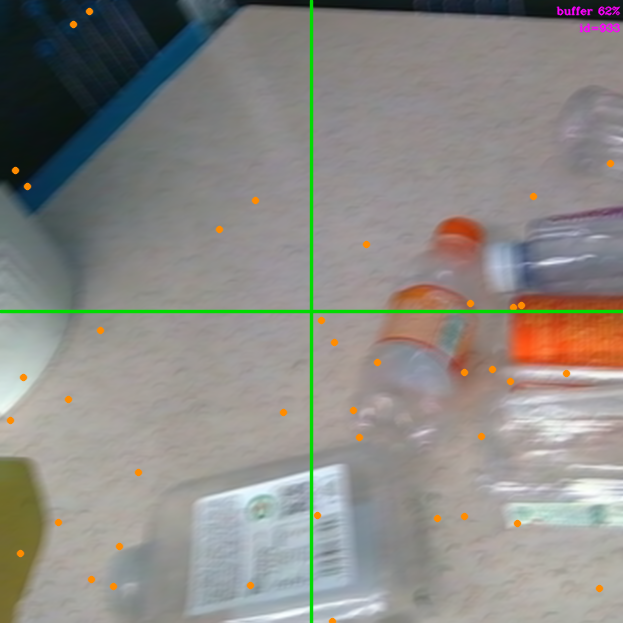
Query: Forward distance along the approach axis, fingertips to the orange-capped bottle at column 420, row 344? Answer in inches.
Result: 9.8
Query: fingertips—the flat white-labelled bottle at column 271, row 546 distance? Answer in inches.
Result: 11.0
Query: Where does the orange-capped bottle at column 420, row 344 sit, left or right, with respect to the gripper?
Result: right
